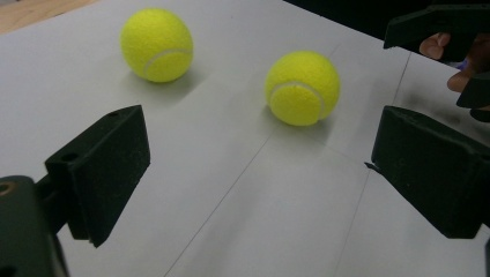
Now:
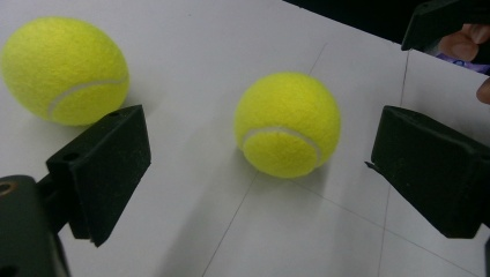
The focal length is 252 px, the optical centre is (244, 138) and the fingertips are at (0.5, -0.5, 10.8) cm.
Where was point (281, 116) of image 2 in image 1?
[297, 75]
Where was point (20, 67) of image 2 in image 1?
[136, 36]
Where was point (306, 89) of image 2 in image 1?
[316, 59]
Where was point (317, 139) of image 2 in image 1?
[321, 91]
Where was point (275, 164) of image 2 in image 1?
[291, 109]
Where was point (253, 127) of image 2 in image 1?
[278, 83]
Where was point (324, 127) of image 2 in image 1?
[326, 84]
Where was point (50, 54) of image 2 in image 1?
[154, 29]
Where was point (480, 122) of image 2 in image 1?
[463, 111]
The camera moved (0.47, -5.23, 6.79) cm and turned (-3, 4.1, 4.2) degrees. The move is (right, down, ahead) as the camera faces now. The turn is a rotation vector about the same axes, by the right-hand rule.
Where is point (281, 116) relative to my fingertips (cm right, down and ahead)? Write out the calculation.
In image 1: (297, 75)
Lens distortion: small
Corrected for the turn = (297, 75) rotated by (3, -4.1, -4.2) degrees = (274, 59)
Disparity in y = 59 - 116 = -57 px
Pixels from centre = 59 - 138 = -79 px
Depth = (focal length * move down - pixels from centre * move ahead) / disparity = (252 * (-5.23) - (-79) * 6.79) / (-57) = (-1317.96 - (-536.41)) / (-57) = -781.55 / (-57) = 13.7 cm
Right of the camera = (x - centre x) * depth / focal length = (281 - 244) * 13.7 / 252 = 2.0 cm
Down from the camera = (y - centre y) * depth / focal length = (116 - 138) * 13.7 / 252 = -1.2 cm
Offset = (right, down, depth) - fingertips = (2.0, -1.2, 13.7) - (0.5, -0.5, 10.8) = (1.5, -0.7, 2.9) cm
Would the fingertips close on that exact spot? no
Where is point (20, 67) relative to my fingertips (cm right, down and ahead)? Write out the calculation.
In image 1: (136, 36)
Lens distortion: small
Corrected for the turn = (136, 36) rotated by (3, -4.1, -4.2) degrees = (103, 26)
Disparity in x = 103 - 20 = 83 px
Pixels from centre = 103 - 244 = -141 px
Depth = (focal length * move right - pixels from centre * move ahead) / disparity = (252 * 0.47 - (-141) * 6.79) / 83 = (118.44 - (-957.39)) / 83 = 1075.83 / 83 = 13.0 cm
Right of the camera = (x - centre x) * depth / focal length = (20 - 244) * 13.0 / 252 = -11.6 cm
Down from the camera = (y - centre y) * depth / focal length = (67 - 138) * 13.0 / 252 = -3.7 cm
Offset = (right, down, depth) - fingertips = (-11.6, -3.7, 13.0) - (0.5, -0.5, 10.8) = (-12.1, -3.2, 2.2) cm
Would the fingertips close on that exact spot? no
